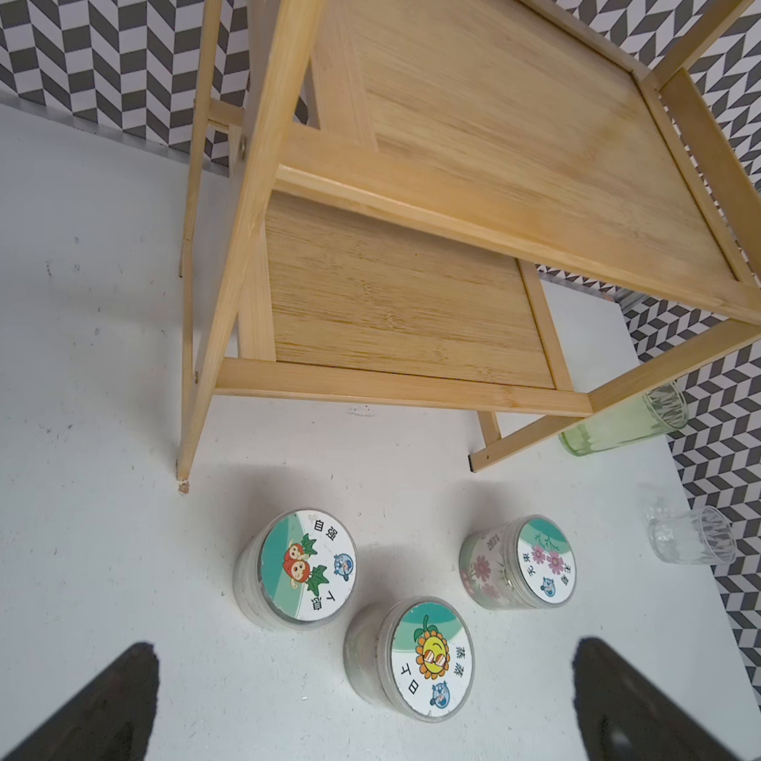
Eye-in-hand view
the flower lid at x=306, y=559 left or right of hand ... Left.
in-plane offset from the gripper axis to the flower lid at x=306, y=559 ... Left 30 millimeters; down 149 millimeters.
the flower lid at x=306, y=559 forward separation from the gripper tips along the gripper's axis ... 174 millimeters.
